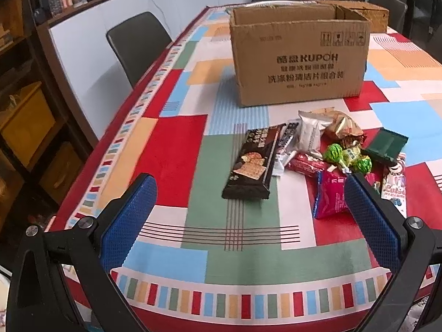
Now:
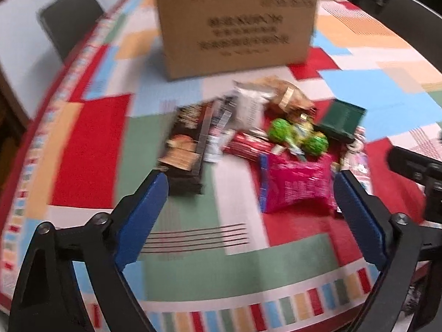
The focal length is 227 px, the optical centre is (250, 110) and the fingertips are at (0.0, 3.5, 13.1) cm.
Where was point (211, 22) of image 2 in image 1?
[279, 59]
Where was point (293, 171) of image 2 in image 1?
[343, 185]
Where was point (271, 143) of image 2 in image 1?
[326, 162]
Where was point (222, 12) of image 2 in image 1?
[288, 50]
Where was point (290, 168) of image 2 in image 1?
[340, 182]
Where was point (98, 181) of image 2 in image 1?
[176, 185]
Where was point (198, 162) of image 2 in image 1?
[266, 174]
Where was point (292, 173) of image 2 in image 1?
[341, 186]
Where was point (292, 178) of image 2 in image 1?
[341, 191]
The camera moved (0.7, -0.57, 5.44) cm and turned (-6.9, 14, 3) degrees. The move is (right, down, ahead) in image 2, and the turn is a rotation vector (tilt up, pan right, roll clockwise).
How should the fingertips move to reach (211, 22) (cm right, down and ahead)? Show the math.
Same point in image 1: (279, 59)
Lens distortion: small
Corrected for the turn = (279, 59) rotated by (6.9, -14, -3) degrees = (220, 29)
Parallax in x = 220 - 211 = 9 px, too small to triangulate
Estimated depth: about 28.0 cm
Right of the camera: about -5.0 cm
Down from the camera: about -11.6 cm
From the fingertips = (right, down, depth) - fingertips = (-5.0, -11.6, 28.0) - (0.0, 3.5, 13.1) = (-5.0, -15.1, 14.9) cm
If I closed now, would that point be between the fingertips? no
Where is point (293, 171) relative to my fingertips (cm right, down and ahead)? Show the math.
Same point in image 1: (343, 185)
Lens distortion: too large to triangulate
Estimated depth: about 19.4 cm
Right of the camera: about 3.9 cm
Down from the camera: about 5.4 cm
From the fingertips = (right, down, depth) - fingertips = (3.9, 5.4, 19.4) - (0.0, 3.5, 13.1) = (3.9, 1.9, 6.3) cm
If I closed now, would that point be between the fingertips? no
